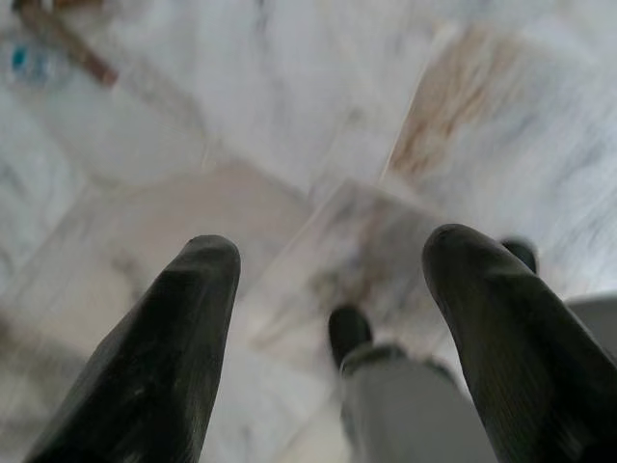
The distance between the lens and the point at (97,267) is 25.5 inches.
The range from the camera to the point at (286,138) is 25.2 inches.
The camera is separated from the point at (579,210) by 25.0 inches.
